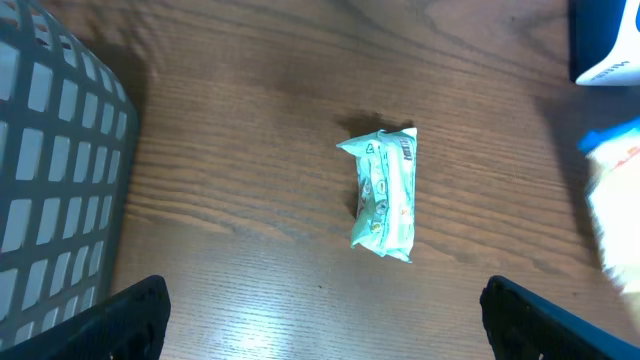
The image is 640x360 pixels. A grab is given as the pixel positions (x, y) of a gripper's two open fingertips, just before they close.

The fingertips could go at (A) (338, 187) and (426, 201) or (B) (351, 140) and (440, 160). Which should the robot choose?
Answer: A

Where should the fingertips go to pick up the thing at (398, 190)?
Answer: [[346, 189], [419, 194]]

